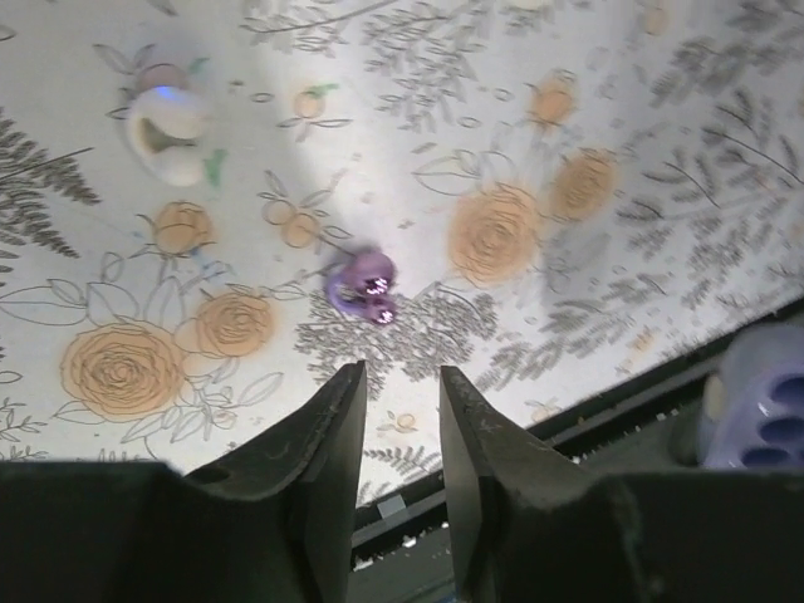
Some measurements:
If the white earbud @ (171, 107) were pushed sideways until it fit snugly against the purple earbud @ (367, 277), which way would it travel in the photo, left or right?

right

If something struck the white earbud @ (171, 107) on its right as seen in the photo, would the white earbud @ (171, 107) move toward the middle or the edge of the frame?

the edge

